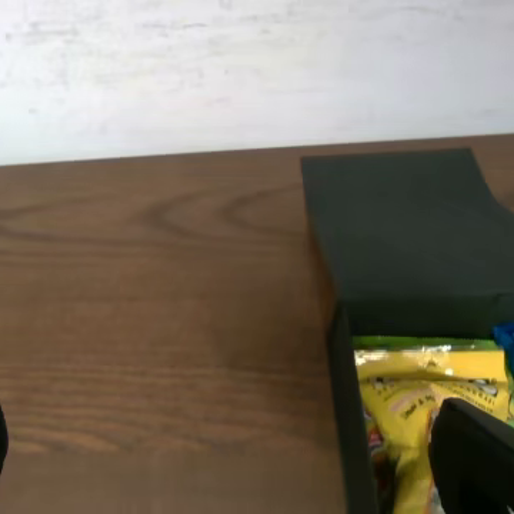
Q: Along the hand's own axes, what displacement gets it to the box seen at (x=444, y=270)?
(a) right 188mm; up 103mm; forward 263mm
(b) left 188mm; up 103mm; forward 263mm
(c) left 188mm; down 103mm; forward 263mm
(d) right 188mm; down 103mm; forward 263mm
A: (d) right 188mm; down 103mm; forward 263mm
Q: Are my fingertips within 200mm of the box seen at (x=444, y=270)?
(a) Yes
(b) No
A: (b) No
